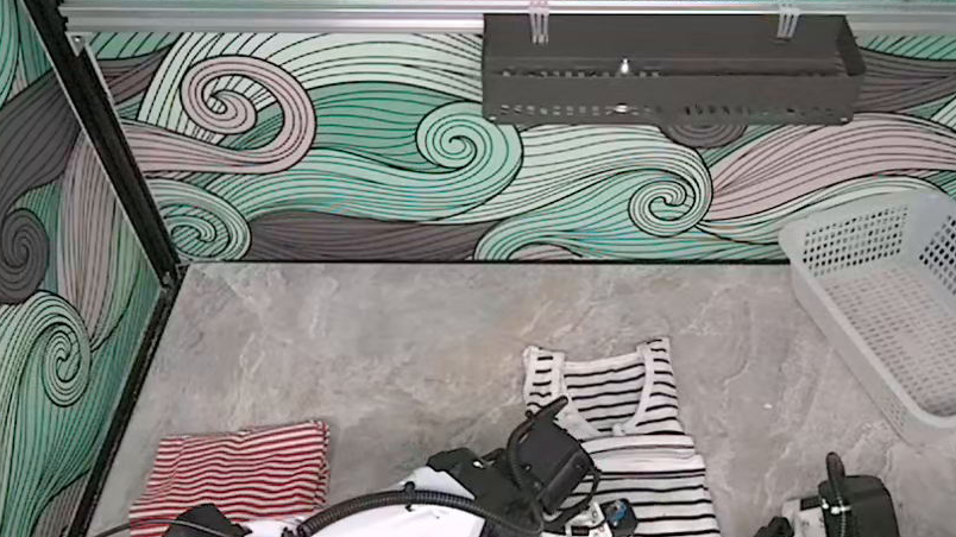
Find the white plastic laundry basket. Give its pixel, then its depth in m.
(938, 326), 1.157 m
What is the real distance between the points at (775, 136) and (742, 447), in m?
0.406
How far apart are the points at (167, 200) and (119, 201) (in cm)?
6.1
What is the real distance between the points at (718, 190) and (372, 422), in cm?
56.1
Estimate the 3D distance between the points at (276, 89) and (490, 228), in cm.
33.8
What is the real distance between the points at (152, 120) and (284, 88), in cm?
18.1
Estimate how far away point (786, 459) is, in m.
1.031
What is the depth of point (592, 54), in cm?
96.5
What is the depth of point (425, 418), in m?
1.069
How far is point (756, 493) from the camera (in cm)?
100.0
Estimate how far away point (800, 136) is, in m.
1.119
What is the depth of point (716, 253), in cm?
126.9
